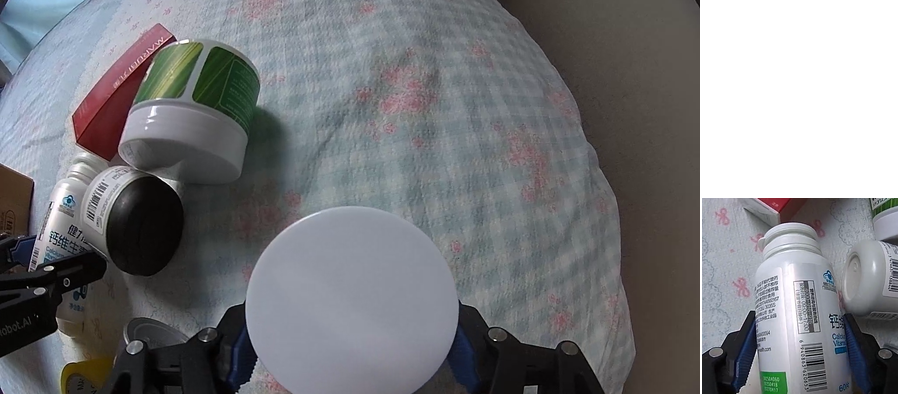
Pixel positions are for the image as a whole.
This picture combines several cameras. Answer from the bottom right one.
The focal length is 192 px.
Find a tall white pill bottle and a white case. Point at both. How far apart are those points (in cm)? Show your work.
Tall white pill bottle: pixel (798, 314), depth ~ 8.8 cm
White case: pixel (748, 392), depth ~ 12.2 cm
Difference in the image plane ~ 8.5 cm
Depth difference = 12.2 - 8.8 = 3.4 cm
Distance = sqrt(difference in the image plane**2 + depth difference**2) = sqrt(8.5**2 + 3.4**2) = 9.2 cm
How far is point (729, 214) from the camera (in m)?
0.147
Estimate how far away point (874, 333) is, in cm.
15.1
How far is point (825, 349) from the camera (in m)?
0.083
